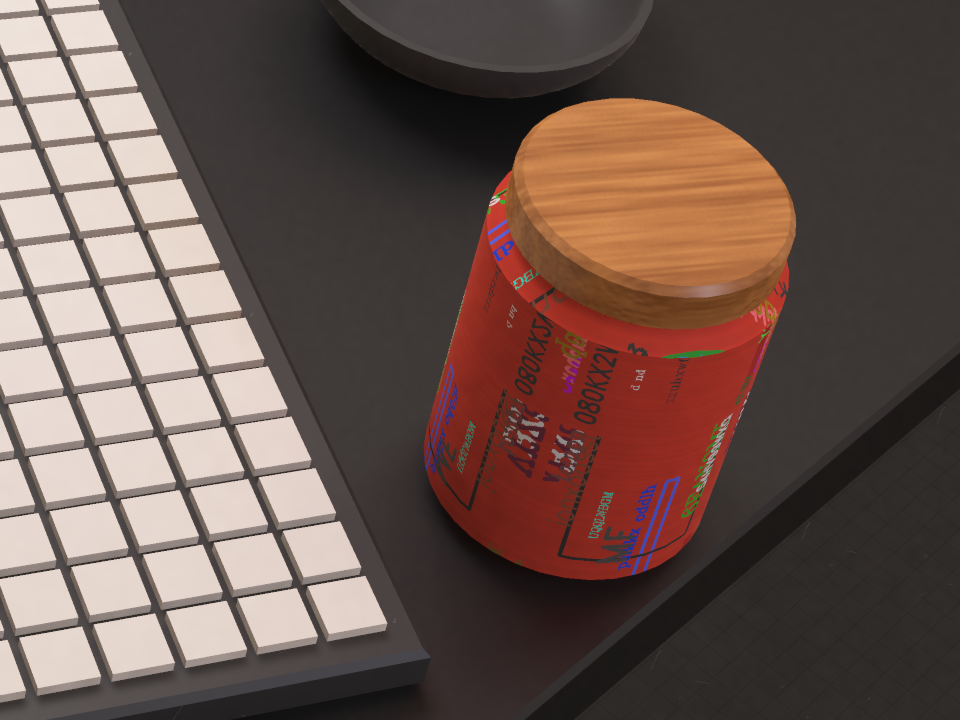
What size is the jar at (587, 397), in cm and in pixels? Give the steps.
Physical span ~ 12.8 cm
Edge pixels: (531, 568), (684, 109)
Span in pixels = sqrt((684 - 531)**2 + (568 - 109)**2) = 484 px
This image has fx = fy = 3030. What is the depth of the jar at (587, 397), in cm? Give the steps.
Depth = focal length * physical span / span in pixels = 3030 * 12.8 / 484 = 80.1 cm
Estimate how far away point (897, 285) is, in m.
0.927
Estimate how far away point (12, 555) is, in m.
0.759
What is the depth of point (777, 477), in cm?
85.8
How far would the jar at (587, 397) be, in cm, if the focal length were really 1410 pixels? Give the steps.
Depth = focal length * physical span / span in pixels = 1410 * 12.8 / 484 = 37.3 cm
